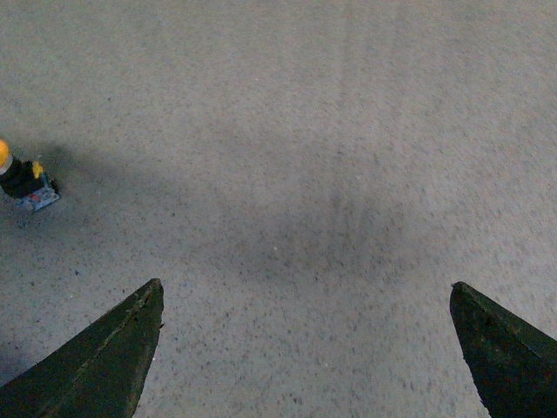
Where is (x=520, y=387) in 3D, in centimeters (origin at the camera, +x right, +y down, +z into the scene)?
(5.2, 3.7, 7.4)

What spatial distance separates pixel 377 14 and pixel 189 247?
353 millimetres

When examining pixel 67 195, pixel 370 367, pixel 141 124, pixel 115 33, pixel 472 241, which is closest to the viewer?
pixel 370 367

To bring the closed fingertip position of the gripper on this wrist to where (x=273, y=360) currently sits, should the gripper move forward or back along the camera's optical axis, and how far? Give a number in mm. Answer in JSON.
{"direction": "forward", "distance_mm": 151}

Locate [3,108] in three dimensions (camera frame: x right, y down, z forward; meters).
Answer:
(-0.336, -0.128, 0.419)

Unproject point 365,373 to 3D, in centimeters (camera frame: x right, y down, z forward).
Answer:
(6.1, 11.2, 24.2)

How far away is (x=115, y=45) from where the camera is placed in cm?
44.4

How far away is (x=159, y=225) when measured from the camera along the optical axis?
0.31m

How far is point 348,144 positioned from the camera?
1.083 feet

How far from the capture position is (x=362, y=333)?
9.99 inches

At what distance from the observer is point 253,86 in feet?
1.25

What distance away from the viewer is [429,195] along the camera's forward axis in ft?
0.97

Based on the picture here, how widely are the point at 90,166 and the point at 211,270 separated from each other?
0.598 feet

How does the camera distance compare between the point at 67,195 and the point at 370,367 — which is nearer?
the point at 370,367

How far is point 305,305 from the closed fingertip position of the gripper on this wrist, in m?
0.17

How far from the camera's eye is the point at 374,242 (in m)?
0.28

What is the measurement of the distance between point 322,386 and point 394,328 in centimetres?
6.6

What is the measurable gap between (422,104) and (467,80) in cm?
5.8

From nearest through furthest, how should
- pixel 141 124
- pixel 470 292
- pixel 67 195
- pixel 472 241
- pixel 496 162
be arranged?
pixel 470 292 < pixel 472 241 < pixel 496 162 < pixel 67 195 < pixel 141 124

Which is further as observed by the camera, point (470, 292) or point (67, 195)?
point (67, 195)

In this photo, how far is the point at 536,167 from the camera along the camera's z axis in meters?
0.30

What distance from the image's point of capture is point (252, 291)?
0.28 meters

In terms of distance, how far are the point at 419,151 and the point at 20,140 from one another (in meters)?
0.43

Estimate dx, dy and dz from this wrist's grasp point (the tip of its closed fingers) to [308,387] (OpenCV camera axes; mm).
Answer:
(13, 100, 141)

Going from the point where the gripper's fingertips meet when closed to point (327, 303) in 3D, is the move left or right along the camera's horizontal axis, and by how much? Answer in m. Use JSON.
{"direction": "right", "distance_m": 0.030}

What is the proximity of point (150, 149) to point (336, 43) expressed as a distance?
0.24 metres

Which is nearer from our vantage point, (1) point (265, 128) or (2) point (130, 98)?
(1) point (265, 128)
